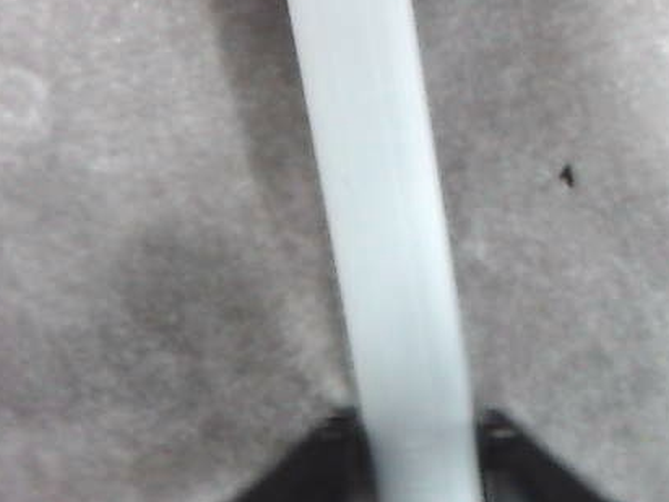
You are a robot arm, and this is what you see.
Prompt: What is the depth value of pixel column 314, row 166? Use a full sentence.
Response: The camera sees pixel column 314, row 166 at a depth of 136mm.

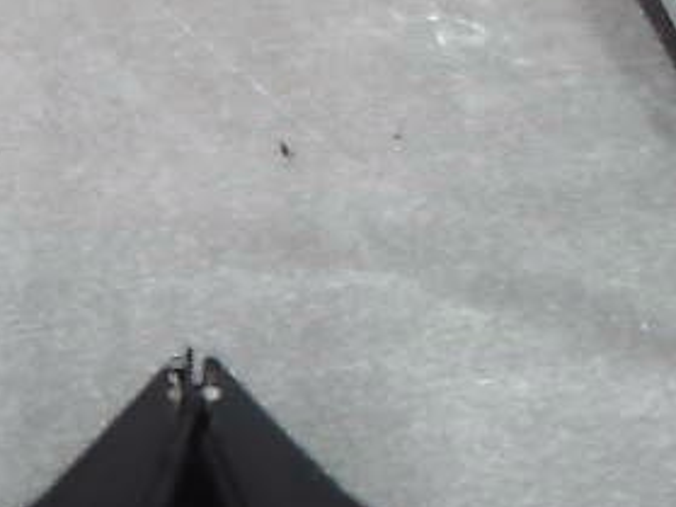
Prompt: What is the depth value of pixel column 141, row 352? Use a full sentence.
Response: The camera sees pixel column 141, row 352 at a depth of 222mm.

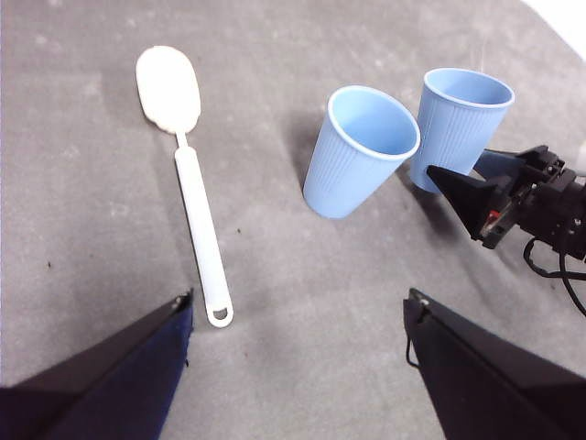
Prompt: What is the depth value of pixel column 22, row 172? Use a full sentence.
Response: The camera sees pixel column 22, row 172 at a depth of 338mm.

